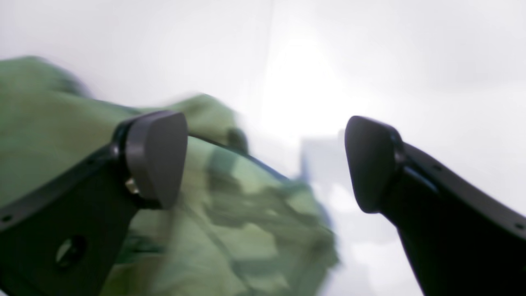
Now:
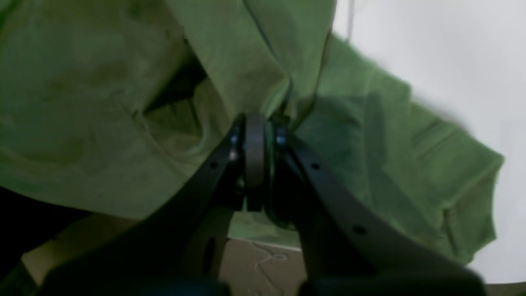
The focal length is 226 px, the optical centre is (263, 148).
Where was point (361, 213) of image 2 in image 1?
on the gripper
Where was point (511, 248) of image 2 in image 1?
out of view
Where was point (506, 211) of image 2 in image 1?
out of view
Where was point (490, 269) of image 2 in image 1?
out of view
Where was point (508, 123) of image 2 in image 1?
out of view
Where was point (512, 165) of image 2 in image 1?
out of view
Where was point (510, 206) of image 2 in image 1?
out of view
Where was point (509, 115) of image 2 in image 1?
out of view
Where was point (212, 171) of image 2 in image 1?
on the gripper
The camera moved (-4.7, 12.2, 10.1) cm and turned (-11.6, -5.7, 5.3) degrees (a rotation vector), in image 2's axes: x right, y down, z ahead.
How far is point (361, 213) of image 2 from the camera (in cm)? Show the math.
Same point in image 1: it moves with the camera, so can't triangulate
Depth by eye ≈ 6.2 cm
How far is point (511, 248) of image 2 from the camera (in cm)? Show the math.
Same point in image 1: out of view, so can't triangulate
Depth by eye ≈ 16.2 cm
